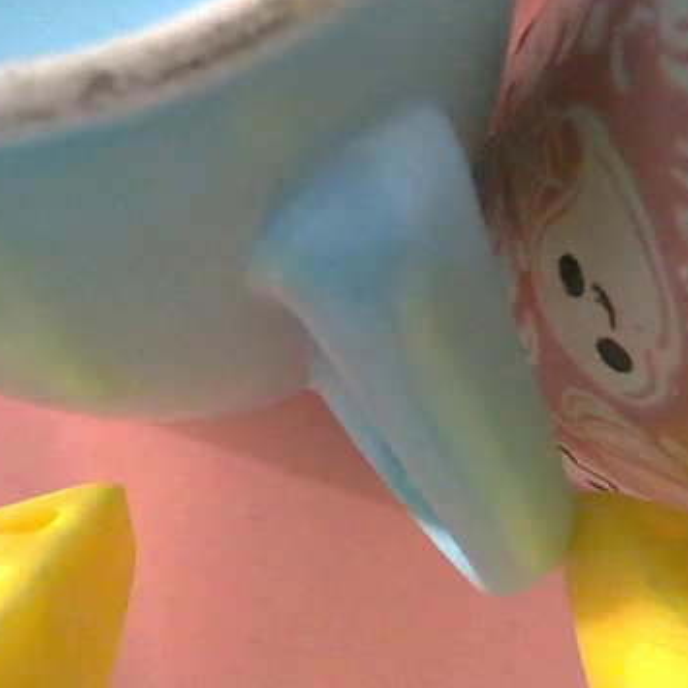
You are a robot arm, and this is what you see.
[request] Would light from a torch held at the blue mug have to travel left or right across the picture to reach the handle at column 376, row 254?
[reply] right
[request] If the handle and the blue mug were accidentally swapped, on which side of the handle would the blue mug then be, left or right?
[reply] right
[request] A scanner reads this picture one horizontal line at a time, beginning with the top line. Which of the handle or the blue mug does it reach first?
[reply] the blue mug
